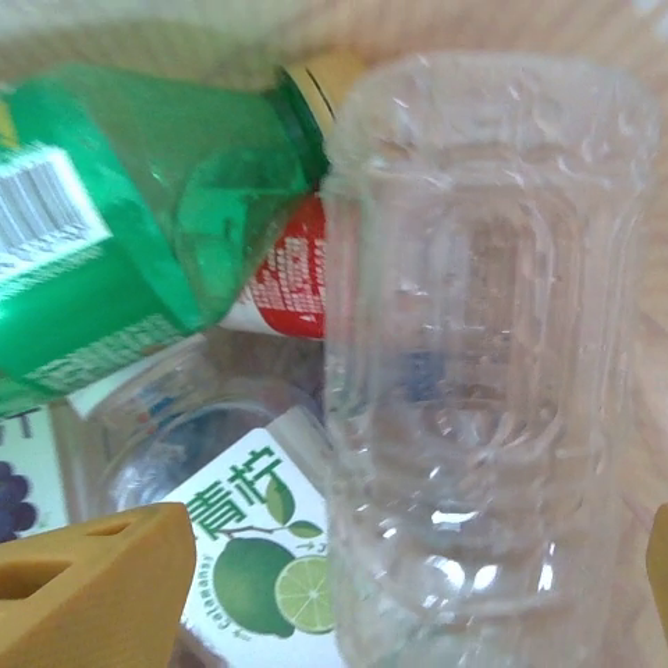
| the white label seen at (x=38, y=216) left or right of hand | Left. |
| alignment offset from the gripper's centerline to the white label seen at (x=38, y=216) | Left by 6.8 cm, then up by 4.7 cm. |
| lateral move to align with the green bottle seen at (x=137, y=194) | Left by 5.4 cm. |
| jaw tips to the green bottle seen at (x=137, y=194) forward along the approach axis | 3.4 cm. |
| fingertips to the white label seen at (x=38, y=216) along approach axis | 2.5 cm. |
